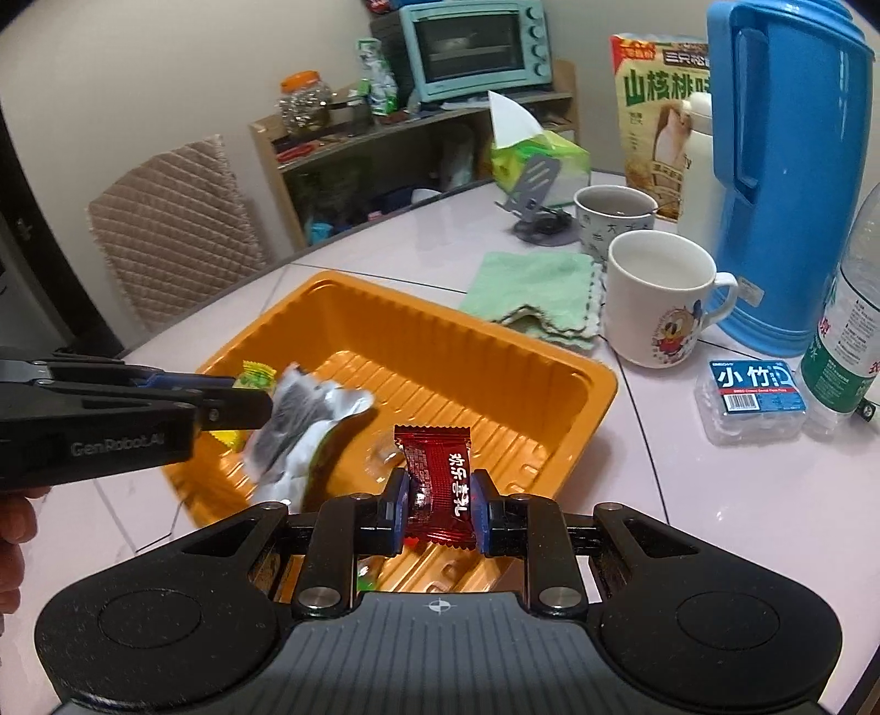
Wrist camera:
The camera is 23.9 cm above the table.
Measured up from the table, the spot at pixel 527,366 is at 5.7 cm.
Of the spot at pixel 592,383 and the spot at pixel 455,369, the spot at pixel 455,369 is lower.
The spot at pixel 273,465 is 2.3 cm above the table.
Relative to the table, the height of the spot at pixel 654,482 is 0.0 cm.
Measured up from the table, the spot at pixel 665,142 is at 11.2 cm.
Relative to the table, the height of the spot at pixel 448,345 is 4.9 cm.
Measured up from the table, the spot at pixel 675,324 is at 5.7 cm.
